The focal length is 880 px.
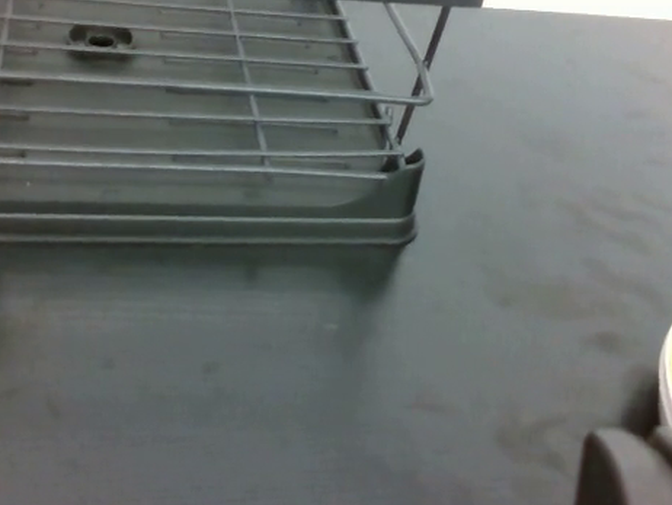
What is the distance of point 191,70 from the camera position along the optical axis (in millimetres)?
468

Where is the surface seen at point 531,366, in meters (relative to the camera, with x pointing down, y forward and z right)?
(0.046, 0.359, 0.078)

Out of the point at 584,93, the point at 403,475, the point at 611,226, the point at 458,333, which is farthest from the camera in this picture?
the point at 584,93

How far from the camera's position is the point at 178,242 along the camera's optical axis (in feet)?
1.226

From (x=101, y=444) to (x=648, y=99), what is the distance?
16.42 inches

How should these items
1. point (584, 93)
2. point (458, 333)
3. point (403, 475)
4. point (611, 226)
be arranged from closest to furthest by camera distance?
point (403, 475) → point (458, 333) → point (611, 226) → point (584, 93)

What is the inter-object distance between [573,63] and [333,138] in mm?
217

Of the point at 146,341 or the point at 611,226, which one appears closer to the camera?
the point at 146,341

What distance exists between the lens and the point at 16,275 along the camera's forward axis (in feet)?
1.117

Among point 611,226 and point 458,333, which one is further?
point 611,226

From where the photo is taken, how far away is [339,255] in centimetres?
38.8

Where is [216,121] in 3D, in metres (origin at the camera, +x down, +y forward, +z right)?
(-0.065, 0.434, -0.059)

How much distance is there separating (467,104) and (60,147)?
0.780 ft

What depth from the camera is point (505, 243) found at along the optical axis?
1.381 feet

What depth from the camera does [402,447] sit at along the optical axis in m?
0.315

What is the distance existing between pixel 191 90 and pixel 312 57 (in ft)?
0.283

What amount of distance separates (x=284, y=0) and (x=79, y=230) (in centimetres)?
25.2

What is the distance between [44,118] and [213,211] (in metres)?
0.094

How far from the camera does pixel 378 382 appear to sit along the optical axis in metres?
0.336

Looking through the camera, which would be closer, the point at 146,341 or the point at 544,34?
the point at 146,341

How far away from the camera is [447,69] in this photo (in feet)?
1.769

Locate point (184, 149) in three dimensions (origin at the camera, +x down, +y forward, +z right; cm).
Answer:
(-4.9, 41.1, -7.1)

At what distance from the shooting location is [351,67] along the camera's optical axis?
0.489 metres
